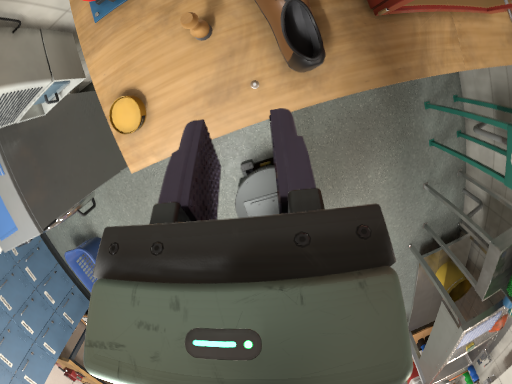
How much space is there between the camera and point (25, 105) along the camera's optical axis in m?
0.490

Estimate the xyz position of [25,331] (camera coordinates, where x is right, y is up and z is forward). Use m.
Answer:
(-2.030, -1.229, 1.124)

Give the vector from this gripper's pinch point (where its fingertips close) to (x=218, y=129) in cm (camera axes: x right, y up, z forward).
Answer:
(-6.6, 9.5, 32.5)

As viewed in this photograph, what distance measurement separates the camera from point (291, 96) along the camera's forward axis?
42.1 cm

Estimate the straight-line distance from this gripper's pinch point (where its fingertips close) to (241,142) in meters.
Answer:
1.270

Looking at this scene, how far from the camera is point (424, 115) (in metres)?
1.222

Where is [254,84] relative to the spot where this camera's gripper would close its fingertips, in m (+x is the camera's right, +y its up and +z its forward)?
(0.005, 0.169, 0.278)

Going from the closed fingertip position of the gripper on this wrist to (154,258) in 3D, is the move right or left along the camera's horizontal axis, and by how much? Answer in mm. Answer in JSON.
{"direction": "left", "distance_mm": 23}

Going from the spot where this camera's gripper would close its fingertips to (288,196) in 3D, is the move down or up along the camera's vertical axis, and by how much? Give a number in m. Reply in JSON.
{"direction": "down", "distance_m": 0.029}

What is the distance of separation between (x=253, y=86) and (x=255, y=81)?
1.0cm

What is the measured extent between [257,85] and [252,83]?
10 mm

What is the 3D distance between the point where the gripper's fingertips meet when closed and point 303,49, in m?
0.336

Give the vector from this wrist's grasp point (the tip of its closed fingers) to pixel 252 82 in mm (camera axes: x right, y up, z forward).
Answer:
(1, 174, 280)

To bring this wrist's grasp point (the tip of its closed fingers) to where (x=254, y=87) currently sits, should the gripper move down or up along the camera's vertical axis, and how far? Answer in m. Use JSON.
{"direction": "up", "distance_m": 0.165}

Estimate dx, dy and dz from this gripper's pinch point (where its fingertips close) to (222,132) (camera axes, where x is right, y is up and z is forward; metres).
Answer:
(-0.058, 0.089, 0.328)

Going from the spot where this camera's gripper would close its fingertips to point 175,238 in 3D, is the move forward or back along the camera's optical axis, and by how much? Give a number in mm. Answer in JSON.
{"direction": "back", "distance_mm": 60}

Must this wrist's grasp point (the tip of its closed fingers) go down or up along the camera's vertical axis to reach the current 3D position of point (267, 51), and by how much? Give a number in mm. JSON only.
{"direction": "up", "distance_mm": 231}

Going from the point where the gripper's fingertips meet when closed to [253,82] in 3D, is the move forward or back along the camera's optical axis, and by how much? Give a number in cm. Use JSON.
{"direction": "forward", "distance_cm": 27.8}

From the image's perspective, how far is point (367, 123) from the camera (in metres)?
1.280
